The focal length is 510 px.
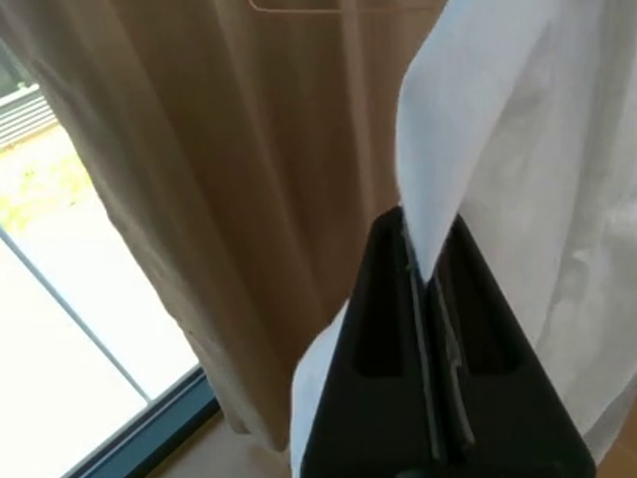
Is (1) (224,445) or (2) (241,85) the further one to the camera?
(1) (224,445)

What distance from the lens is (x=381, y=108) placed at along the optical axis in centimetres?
96.0

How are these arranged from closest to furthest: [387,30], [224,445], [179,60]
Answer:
[179,60] < [387,30] < [224,445]

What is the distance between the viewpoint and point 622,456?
1.044 metres

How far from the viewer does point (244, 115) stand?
0.697 m

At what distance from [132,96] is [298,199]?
398 mm

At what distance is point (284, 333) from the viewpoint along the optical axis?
107.3cm

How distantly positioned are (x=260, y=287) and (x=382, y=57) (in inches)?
18.49

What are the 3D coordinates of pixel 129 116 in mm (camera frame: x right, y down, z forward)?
(-214, -140, 621)

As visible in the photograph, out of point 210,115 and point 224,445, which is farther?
point 224,445

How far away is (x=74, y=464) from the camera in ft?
4.236

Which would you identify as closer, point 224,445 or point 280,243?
point 280,243

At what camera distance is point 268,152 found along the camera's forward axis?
75.6cm

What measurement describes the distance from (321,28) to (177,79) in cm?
22.6

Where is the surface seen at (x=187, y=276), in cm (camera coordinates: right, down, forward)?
(-18.8, 5.5, 77.8)

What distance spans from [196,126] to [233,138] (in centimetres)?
5.1

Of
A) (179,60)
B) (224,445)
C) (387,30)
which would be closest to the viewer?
(179,60)

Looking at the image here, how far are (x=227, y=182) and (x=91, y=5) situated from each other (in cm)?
29.8

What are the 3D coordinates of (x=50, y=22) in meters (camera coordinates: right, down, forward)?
(-0.253, -0.207, 0.526)

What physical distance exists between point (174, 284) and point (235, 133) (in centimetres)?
23.7

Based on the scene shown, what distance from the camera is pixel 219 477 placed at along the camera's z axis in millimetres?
1231

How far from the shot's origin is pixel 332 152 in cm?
91.3

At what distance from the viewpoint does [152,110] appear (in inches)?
25.95
